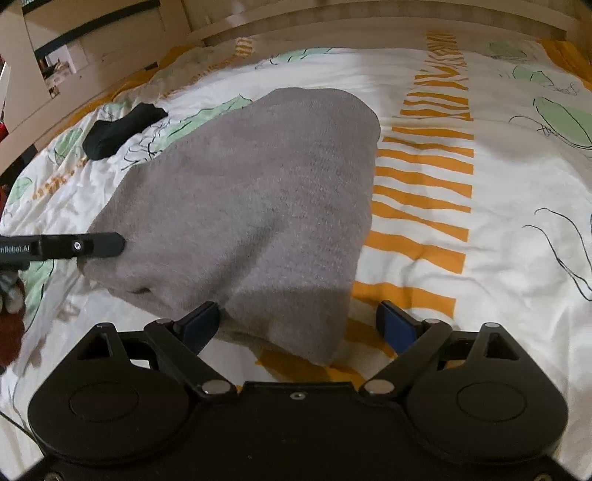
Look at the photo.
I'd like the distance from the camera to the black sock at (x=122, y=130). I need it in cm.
About 55cm.
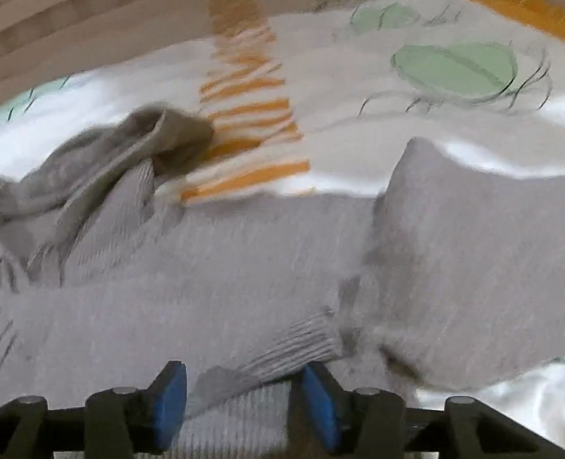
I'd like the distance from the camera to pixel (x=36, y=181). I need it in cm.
About 32cm.
